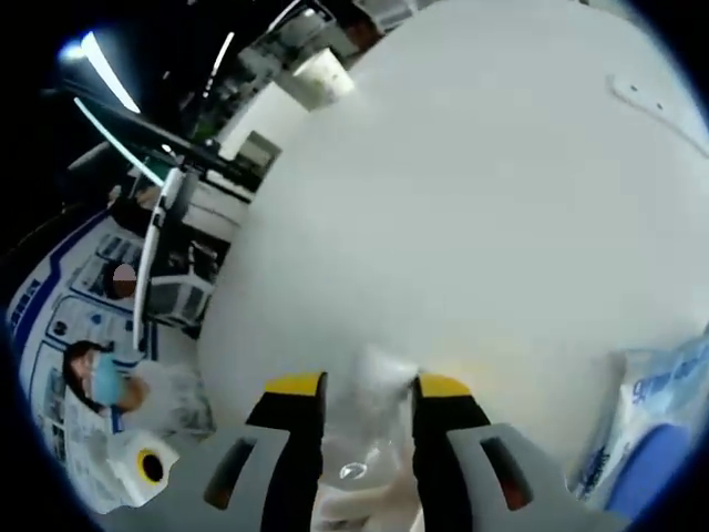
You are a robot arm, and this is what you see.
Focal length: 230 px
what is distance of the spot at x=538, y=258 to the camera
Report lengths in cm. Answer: Looks like 10.2 cm.
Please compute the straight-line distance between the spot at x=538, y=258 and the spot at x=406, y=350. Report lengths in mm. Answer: Estimated: 94 mm.
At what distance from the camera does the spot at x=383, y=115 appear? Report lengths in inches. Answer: The spot at x=383, y=115 sits about 8.7 in away.
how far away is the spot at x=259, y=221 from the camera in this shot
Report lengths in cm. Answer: Maybe 31.4 cm.
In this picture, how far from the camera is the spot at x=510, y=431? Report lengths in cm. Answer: It's about 4.8 cm away.
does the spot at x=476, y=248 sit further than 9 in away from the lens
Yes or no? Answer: No
